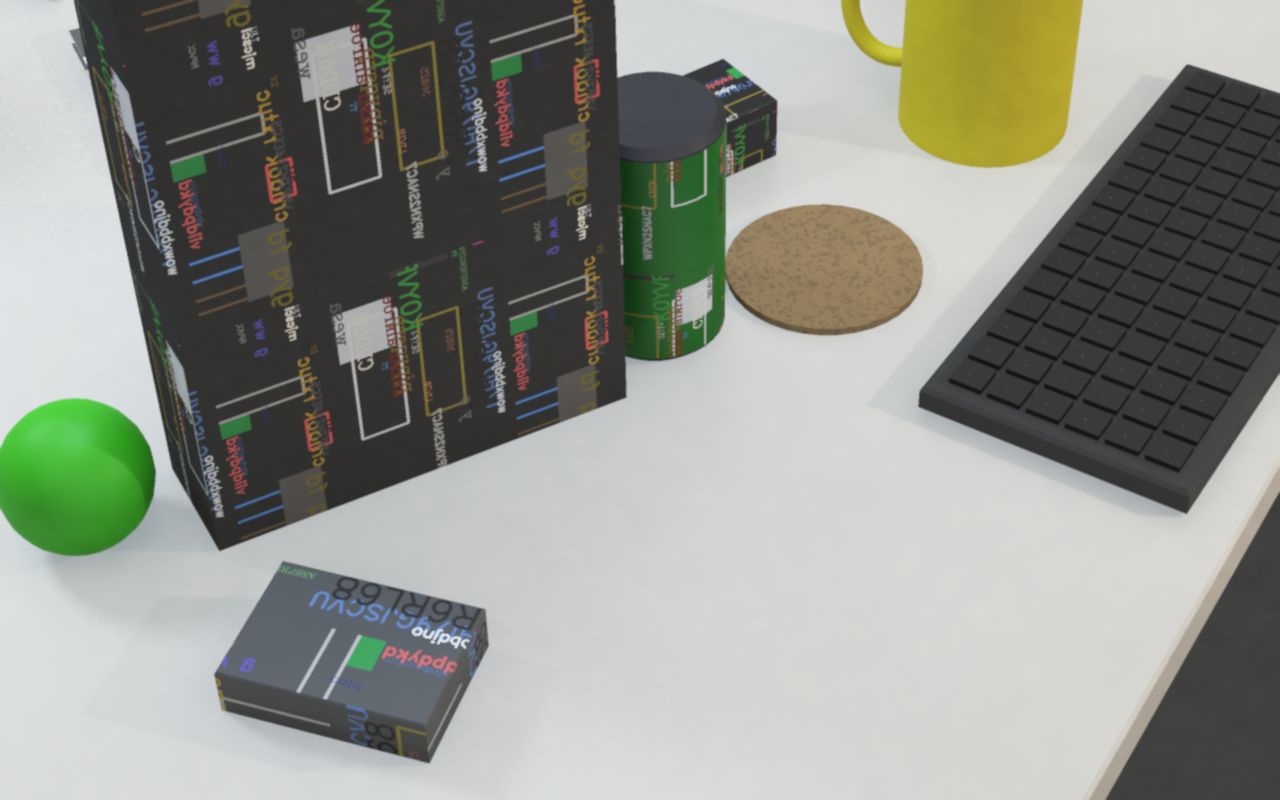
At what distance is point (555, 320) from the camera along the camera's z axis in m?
1.027

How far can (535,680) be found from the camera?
957 mm

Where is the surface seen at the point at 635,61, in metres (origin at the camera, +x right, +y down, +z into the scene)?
(-0.002, -0.183, 1.280)

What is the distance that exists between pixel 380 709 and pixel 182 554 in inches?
5.74

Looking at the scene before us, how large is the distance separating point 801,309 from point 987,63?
0.527 feet

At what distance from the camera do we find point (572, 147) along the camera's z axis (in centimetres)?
97.2

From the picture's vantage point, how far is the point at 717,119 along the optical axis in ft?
3.390

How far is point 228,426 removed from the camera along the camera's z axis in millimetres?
972

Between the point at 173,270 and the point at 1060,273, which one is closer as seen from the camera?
the point at 173,270

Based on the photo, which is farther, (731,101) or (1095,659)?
(731,101)

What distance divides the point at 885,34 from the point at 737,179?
0.507 ft

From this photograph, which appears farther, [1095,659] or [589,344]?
[589,344]

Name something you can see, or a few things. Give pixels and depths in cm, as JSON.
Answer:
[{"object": "coaster", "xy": [824, 269], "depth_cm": 114.0}, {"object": "ball", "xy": [75, 477], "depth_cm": 96.8}]

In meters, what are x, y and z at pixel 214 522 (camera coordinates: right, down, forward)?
(-0.180, 0.052, 1.001)

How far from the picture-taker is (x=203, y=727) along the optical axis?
94.2 cm

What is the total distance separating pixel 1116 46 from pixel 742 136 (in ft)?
0.768

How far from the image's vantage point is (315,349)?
38.18 inches

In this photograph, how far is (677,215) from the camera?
103.9 centimetres
